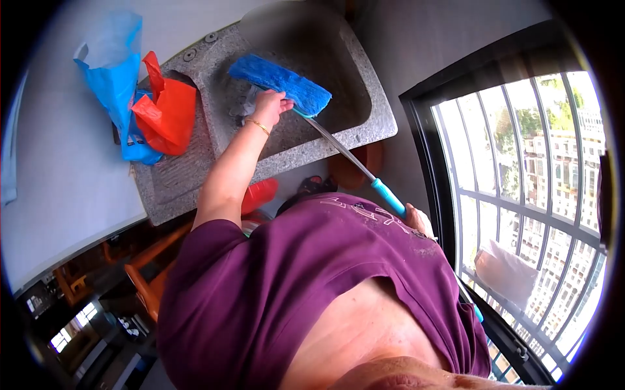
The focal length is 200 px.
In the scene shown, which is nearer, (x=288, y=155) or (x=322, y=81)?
(x=288, y=155)

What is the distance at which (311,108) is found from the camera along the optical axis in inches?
19.30

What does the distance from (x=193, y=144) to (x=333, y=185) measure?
87.6cm

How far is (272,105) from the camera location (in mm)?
414

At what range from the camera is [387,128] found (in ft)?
1.668

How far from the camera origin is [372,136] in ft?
1.685

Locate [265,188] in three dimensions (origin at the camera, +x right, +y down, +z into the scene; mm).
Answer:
(-211, -65, 1073)

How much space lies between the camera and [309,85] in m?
0.495

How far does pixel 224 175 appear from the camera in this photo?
1.042 feet

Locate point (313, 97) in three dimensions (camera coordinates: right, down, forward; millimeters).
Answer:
(24, -277, 491)

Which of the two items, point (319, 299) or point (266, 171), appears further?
point (266, 171)

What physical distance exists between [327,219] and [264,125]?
0.280 metres

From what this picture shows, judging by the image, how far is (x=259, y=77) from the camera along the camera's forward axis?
484 millimetres

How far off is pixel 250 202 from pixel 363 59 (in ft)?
2.347

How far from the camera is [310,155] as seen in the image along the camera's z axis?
1.737 ft

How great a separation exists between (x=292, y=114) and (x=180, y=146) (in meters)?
0.412

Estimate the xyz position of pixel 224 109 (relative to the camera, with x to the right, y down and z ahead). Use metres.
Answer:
(-0.303, -0.344, 0.659)

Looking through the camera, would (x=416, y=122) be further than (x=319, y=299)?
Yes

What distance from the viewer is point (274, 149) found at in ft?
2.344

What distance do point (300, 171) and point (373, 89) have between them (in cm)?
83.8

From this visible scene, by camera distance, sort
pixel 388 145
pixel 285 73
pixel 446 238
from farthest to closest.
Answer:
pixel 388 145 → pixel 446 238 → pixel 285 73

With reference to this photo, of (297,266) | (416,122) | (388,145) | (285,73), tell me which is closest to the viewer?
(297,266)

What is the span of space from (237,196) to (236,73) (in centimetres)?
42.5
